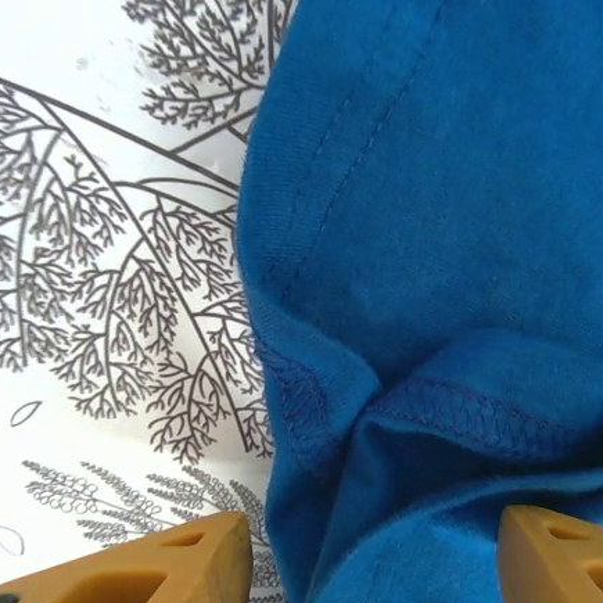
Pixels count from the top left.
Sighting down the gripper, is the blue cloth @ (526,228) within 1 inch of that line? True or false? Answer: false
